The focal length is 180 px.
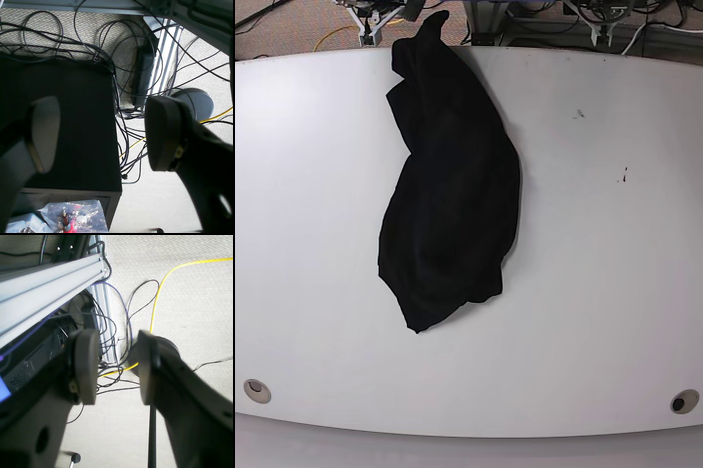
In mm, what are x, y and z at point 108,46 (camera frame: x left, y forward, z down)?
(28, 612, -244)

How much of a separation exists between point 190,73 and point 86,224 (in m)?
0.671

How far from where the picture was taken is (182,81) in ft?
2.477

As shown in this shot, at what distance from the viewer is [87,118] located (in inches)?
14.98

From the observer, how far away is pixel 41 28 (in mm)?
566

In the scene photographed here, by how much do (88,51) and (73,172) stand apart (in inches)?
18.40

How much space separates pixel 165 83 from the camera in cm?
71.5

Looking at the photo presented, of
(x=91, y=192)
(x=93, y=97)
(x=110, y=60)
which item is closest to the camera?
(x=91, y=192)

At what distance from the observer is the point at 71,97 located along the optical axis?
43.5cm

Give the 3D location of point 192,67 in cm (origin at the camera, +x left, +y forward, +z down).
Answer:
(-30.3, 72.1, -19.6)

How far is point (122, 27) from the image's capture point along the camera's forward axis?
0.579m

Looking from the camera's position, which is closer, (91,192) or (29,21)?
(91,192)

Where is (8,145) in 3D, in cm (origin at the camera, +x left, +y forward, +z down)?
(4.5, 7.0, 1.2)

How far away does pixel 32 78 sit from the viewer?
47.9 cm

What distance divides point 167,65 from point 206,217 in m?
0.653

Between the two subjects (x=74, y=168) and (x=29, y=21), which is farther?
(x=29, y=21)

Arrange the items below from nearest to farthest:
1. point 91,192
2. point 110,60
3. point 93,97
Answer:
point 91,192, point 93,97, point 110,60

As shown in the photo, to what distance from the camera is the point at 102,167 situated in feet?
0.959

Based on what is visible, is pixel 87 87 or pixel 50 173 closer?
pixel 50 173

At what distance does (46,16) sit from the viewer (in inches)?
21.52

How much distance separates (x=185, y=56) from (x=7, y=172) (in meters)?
0.742

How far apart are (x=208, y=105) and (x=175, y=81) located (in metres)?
0.198

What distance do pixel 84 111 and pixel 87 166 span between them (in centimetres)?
14.8
